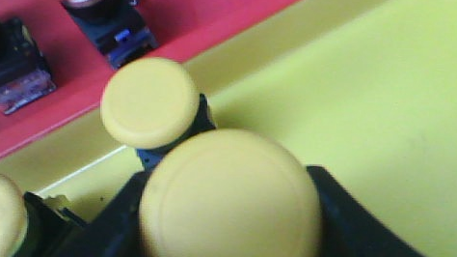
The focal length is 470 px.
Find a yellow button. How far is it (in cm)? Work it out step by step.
Position in the image: (231, 208)
Edge pixels: (141, 224), (320, 224)
Apparent size = 320 - 141 = 179 px
Actual size: about 3.4 cm
Distance = focal length * actual size / apparent size = 470 * 3.4 / 179 = 8.9 cm
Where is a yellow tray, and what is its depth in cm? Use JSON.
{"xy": [394, 79], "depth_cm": 25.8}
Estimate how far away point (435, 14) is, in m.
0.274
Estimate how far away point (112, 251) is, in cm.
7.8
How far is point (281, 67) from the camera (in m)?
0.270
